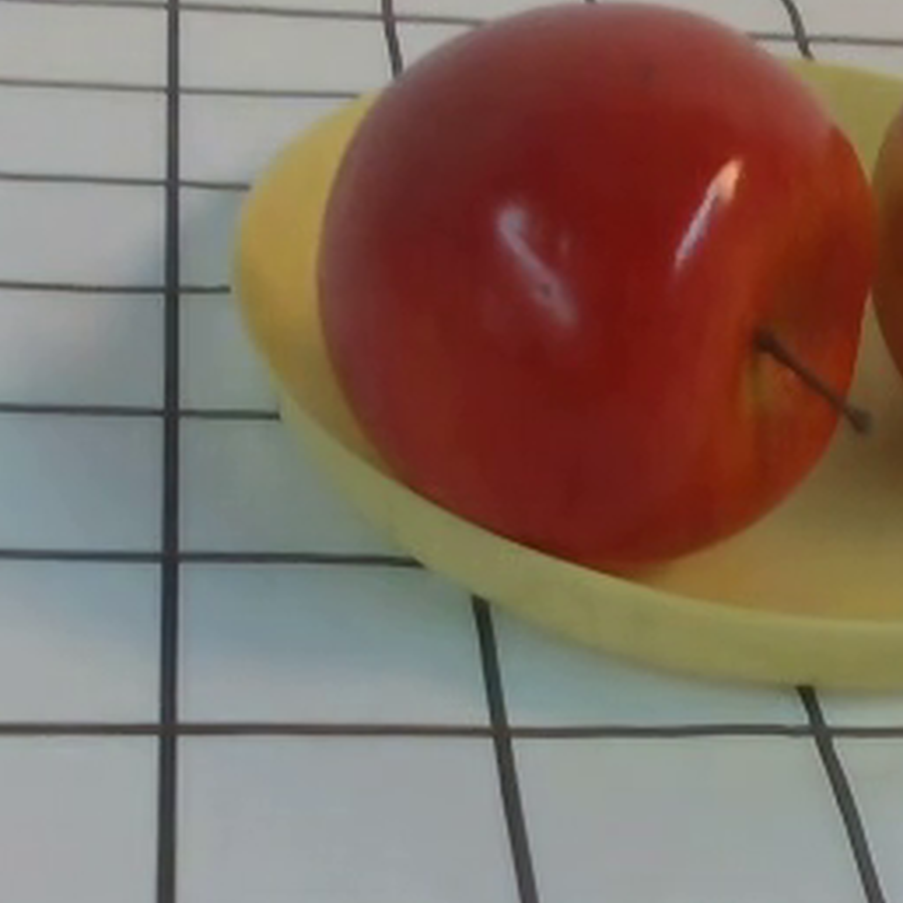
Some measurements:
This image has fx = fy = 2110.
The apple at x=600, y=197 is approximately 8.1 cm in width.
